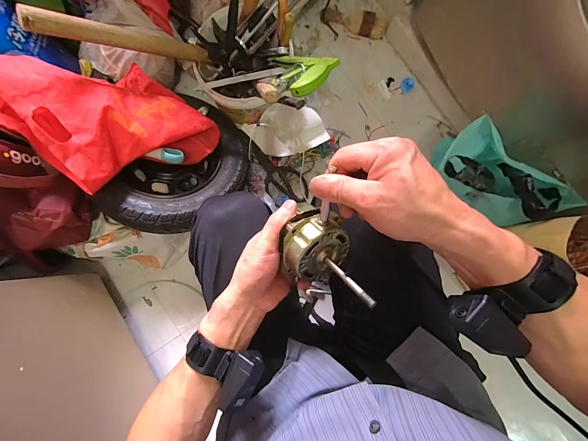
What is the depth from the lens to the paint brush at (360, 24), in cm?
76.8
